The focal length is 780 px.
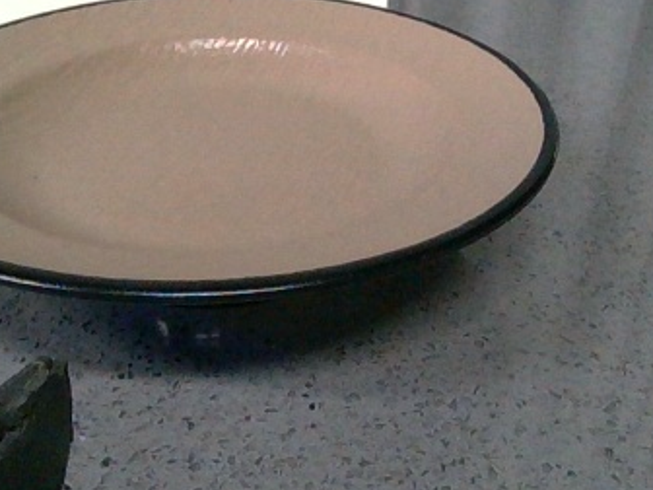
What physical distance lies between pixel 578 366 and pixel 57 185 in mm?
175

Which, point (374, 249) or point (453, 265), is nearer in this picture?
point (374, 249)

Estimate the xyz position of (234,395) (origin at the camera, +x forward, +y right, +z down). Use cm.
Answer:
(20.6, -2.4, 4.0)

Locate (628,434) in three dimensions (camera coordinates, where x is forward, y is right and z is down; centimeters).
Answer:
(20.0, 7.7, 4.8)

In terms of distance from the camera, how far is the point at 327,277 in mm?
170

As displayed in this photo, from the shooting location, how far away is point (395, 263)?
17.7cm

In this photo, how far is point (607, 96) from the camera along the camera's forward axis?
395mm

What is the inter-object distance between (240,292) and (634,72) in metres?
0.340

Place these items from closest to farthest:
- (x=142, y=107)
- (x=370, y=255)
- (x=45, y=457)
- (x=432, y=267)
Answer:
(x=45, y=457)
(x=370, y=255)
(x=432, y=267)
(x=142, y=107)

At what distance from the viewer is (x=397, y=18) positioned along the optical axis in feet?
1.042

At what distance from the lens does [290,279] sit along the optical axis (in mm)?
168

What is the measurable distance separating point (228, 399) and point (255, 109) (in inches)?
5.73

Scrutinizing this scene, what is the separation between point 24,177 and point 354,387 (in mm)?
132

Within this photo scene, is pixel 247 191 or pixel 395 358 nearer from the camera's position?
pixel 395 358

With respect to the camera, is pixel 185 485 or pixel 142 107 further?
pixel 142 107

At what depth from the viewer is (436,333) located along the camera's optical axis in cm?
23.1

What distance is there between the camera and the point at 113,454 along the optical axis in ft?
0.616

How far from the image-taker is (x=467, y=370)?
0.218 meters

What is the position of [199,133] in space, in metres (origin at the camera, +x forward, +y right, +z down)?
(0.298, -0.049, -0.043)

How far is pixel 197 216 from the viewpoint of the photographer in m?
0.256

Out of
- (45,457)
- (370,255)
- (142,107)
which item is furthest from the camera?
(142,107)

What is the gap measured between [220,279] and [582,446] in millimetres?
101

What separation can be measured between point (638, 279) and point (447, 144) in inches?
3.03
